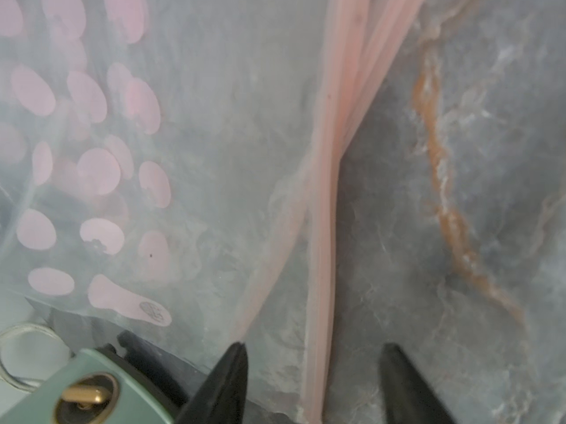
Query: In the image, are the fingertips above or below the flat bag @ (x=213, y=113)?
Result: Below
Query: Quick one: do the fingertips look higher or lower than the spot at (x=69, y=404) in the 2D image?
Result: Higher
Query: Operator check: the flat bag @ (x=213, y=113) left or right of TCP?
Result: Left
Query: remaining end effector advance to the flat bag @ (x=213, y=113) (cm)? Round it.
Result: 6 cm
